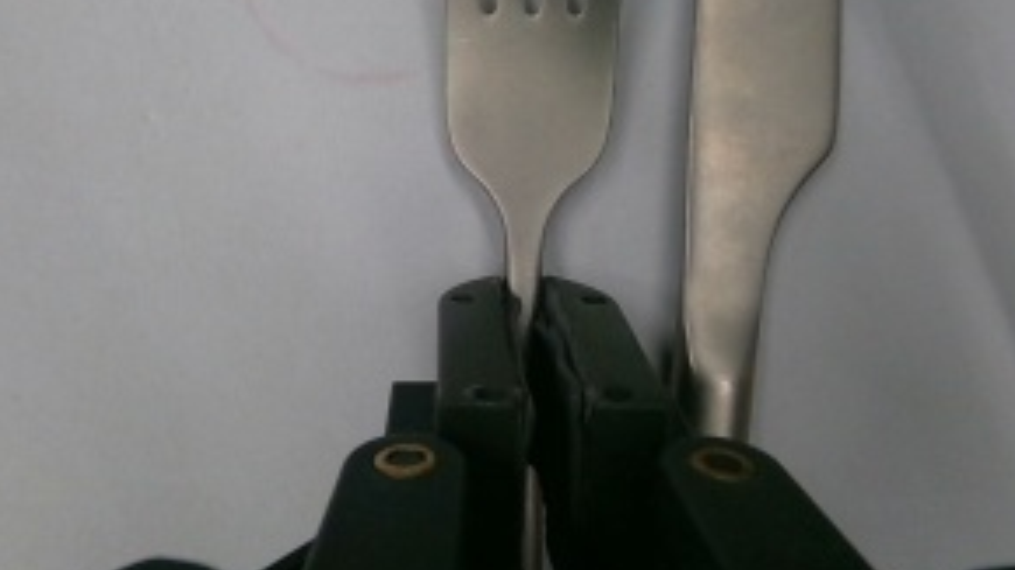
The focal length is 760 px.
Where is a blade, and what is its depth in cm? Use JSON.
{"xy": [768, 61], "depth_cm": 10.5}
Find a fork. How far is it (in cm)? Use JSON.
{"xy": [530, 54], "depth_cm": 8.9}
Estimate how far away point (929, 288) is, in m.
0.106
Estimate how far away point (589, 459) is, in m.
0.071
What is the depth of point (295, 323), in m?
0.109
